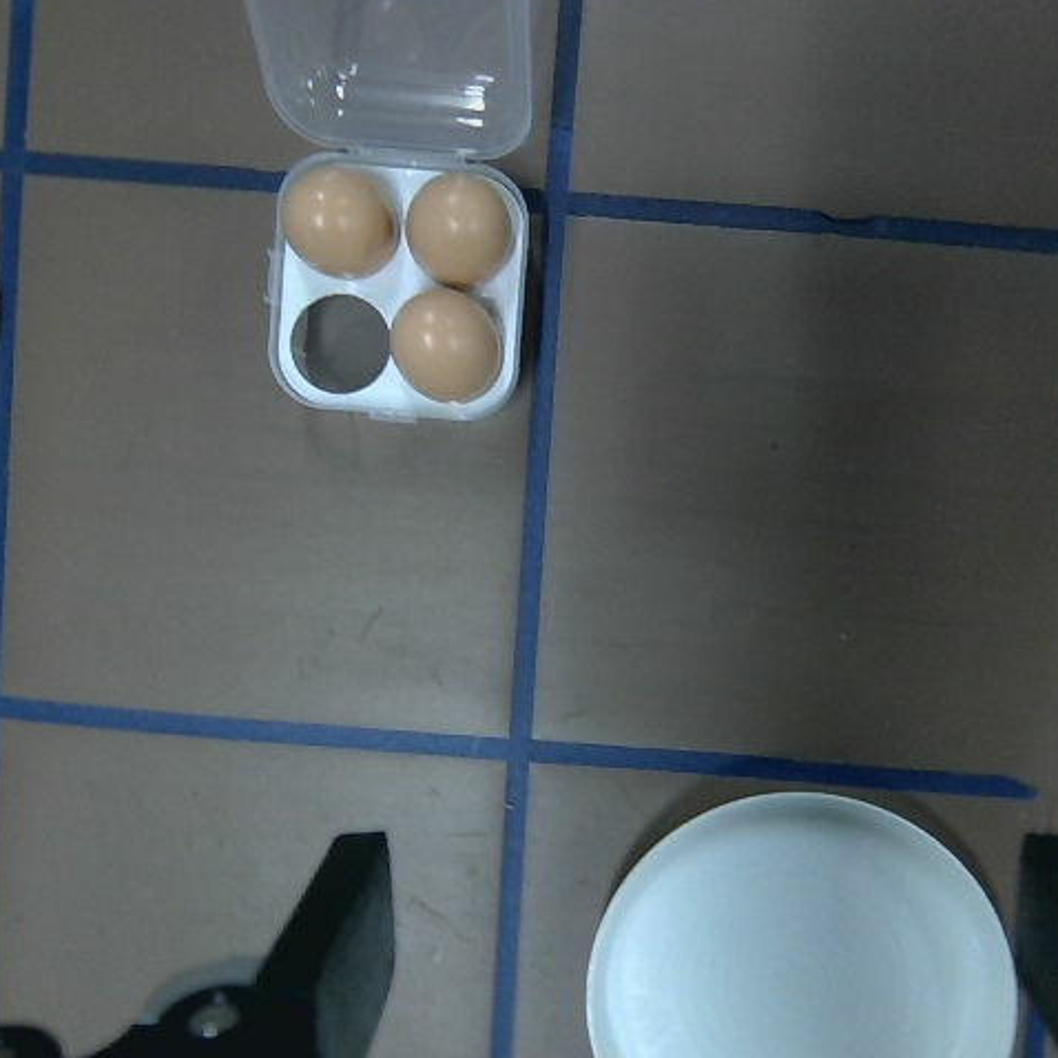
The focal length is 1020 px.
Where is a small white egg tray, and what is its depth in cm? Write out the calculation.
Position in the image: (297, 284)
Edges: (385, 419), (405, 167)
Size in pixels = √((405 - 385)² + (419 - 167)²) = 253 px
Real size ≈ 10.3 cm
Depth = focal length · real size / size in pixels = 1020 · 10.3 / 253 = 41.5 cm
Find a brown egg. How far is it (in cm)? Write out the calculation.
Position in the image: (337, 222)
Edges: (310, 168), (363, 275)
Size in pixels = √((363 - 310)² + (275 - 168)²) = 119 px
Real size ≈ 4.5 cm
Depth = focal length · real size / size in pixels = 1020 · 4.5 / 119 = 38.6 cm
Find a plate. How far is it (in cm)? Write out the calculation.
Position in the image: (795, 924)
Edges: (600, 925), (999, 925)
Size in pixels = 999 - 600 = 399 px
Real size ≈ 17.0 cm
Depth = focal length · real size / size in pixels = 1020 · 17.0 / 399 = 43.5 cm
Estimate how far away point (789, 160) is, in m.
0.435
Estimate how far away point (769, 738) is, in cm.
44.5
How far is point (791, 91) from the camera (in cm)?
43.4
